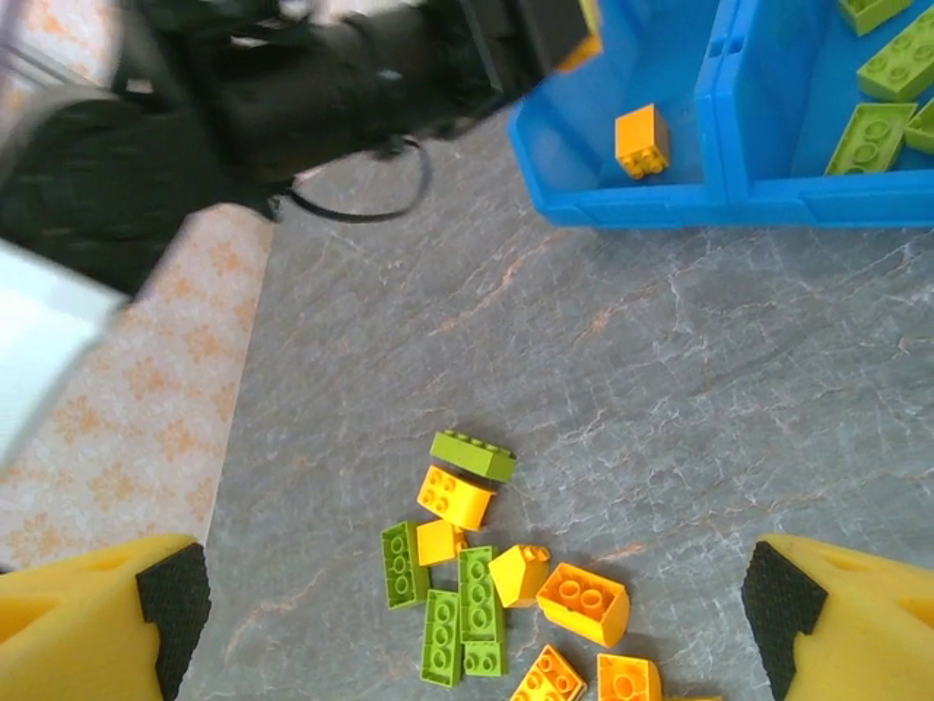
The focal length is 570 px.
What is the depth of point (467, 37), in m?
0.252
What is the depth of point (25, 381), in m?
0.211
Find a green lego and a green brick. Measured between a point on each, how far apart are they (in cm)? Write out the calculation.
Green lego: pixel (873, 138), depth ≈ 34.3 cm
Green brick: pixel (406, 577), depth ≈ 46.1 cm
Offset across the image ≈ 43.2 cm
Depth offset = 46.1 − 34.3 = 11.8 cm
Straight-line distance = √(offset across the image² + depth offset²) = √(43.2² + 11.8²) = 44.8 cm
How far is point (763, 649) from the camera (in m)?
0.089
